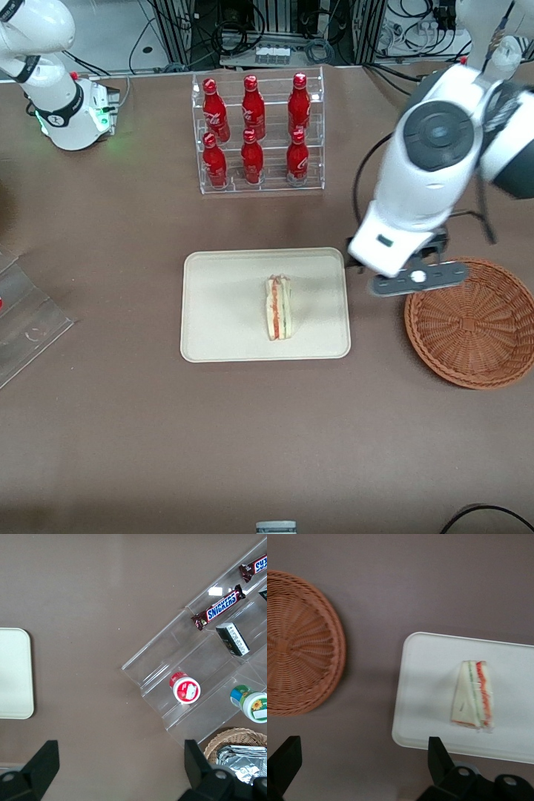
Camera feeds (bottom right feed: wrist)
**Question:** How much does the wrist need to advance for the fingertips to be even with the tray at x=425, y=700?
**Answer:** Close to 315 mm.

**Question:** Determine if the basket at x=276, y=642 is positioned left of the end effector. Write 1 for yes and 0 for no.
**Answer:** 1

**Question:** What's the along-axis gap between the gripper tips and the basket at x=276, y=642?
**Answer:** The basket at x=276, y=642 is 324 mm ahead.

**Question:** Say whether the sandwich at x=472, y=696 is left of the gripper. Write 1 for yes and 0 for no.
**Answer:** 0

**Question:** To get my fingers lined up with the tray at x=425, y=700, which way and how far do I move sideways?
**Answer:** From here, 111 mm to the right.

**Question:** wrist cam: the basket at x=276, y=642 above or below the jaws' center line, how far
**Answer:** That's 60 mm up, gripper frame.

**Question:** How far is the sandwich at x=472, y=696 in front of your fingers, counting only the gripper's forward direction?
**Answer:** Something like 299 mm.

